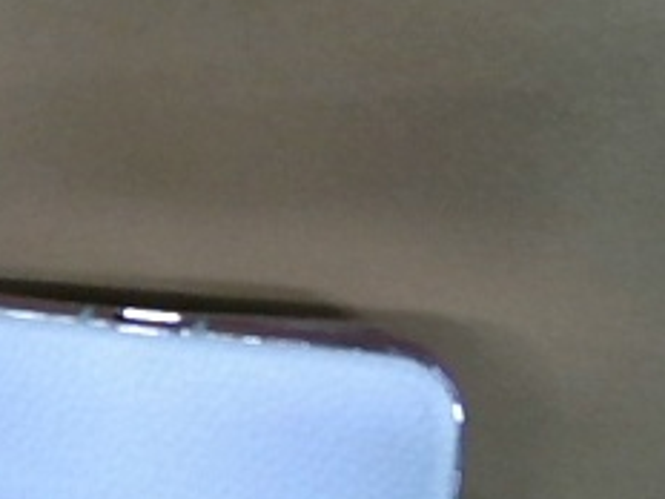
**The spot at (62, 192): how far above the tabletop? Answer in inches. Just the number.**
0.0

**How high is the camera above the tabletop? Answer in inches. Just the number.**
5.4

